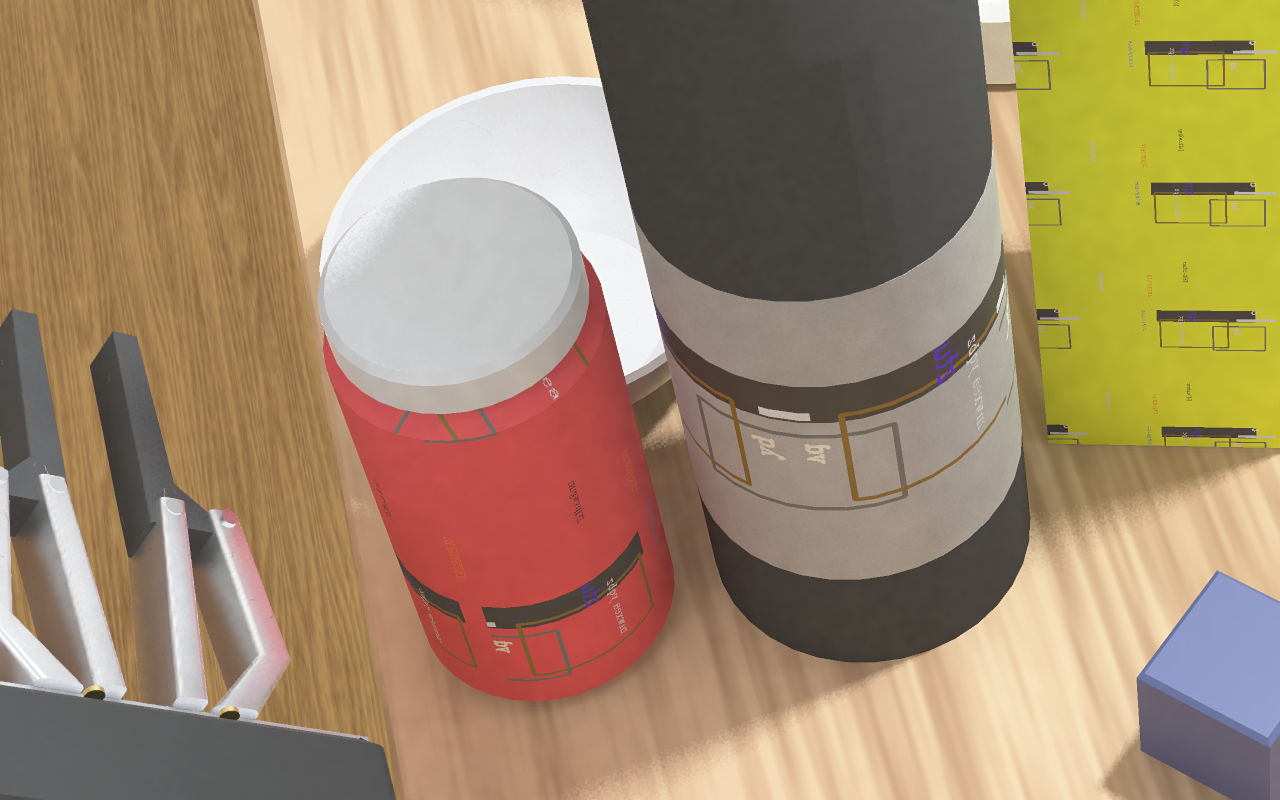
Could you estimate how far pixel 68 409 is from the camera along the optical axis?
6.848ft

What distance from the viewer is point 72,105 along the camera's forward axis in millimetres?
2254

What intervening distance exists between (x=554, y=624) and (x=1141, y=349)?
17.3cm

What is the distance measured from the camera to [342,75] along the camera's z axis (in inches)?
40.76

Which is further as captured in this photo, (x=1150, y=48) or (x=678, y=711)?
(x=678, y=711)

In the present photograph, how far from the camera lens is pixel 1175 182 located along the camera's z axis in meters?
0.810

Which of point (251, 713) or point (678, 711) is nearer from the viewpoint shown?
point (251, 713)

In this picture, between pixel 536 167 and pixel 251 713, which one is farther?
pixel 536 167

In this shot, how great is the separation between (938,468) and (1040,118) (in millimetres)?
91

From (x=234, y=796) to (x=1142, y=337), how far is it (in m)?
0.285

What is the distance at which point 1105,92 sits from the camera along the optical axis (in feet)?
2.581

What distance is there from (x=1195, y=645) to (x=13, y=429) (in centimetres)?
29.7

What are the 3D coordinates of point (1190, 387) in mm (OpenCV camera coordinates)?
(149, -3, 876)

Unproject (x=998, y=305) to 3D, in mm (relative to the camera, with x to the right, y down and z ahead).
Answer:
(88, -23, 797)

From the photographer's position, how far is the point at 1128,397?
883mm

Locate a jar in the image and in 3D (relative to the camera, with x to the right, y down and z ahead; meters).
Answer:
[498,436], at (-0.034, 0.009, 0.780)

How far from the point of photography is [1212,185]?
80.9 centimetres

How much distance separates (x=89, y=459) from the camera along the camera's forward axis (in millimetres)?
2059
